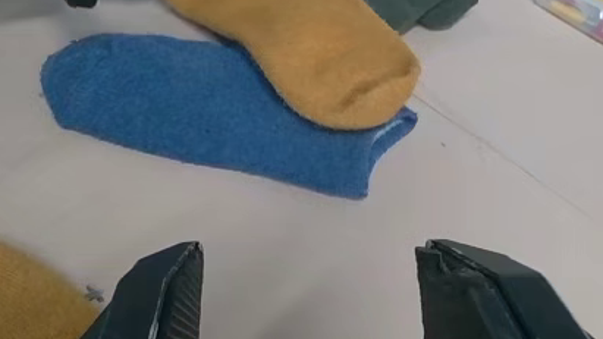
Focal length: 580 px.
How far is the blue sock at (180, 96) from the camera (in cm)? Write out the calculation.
Actual span: about 16.1 cm
Opposite edges: (44, 66), (392, 144)
Span in the image = sqrt((392 - 44)^2 + (144 - 66)^2) = 357 px
Distance from the camera = focal length * actual span / span in the image = 580 * 16.1 / 357 = 26.2 cm
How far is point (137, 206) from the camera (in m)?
0.221
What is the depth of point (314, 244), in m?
0.230
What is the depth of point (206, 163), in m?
0.244
